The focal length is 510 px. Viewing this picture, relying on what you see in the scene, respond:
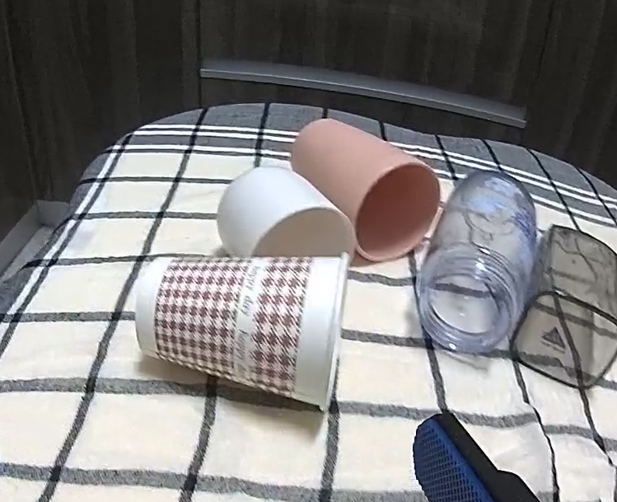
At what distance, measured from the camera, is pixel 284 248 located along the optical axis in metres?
0.270

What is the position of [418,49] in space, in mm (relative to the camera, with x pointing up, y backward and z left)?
(336, -798, -197)

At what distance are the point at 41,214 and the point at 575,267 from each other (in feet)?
3.631

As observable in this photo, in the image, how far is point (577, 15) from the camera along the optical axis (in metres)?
0.719

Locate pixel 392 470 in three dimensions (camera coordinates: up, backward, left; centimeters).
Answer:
(-10.1, -22.1, -4.3)

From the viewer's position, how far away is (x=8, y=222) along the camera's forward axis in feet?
3.031

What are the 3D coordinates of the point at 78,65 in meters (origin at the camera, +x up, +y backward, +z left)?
(0.359, -0.839, 0.418)

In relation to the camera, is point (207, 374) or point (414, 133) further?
point (414, 133)

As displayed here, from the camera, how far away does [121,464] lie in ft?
0.658

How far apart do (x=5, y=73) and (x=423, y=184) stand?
86.3 cm

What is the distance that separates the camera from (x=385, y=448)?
0.230 m

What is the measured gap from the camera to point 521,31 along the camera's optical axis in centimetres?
75.6

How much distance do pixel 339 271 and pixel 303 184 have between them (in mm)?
87

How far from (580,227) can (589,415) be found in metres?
0.227

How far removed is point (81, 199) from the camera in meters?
0.366

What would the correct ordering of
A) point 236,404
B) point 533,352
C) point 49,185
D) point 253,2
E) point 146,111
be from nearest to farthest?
point 236,404 < point 533,352 < point 253,2 < point 146,111 < point 49,185

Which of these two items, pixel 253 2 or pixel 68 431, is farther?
pixel 253 2

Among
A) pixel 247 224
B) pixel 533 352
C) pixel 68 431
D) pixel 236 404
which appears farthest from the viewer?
pixel 533 352

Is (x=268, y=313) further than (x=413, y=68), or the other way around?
(x=413, y=68)

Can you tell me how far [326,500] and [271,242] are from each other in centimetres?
13.2

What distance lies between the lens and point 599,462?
233 millimetres

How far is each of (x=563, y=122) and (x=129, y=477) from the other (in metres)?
0.920

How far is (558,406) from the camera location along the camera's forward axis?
26.5 cm
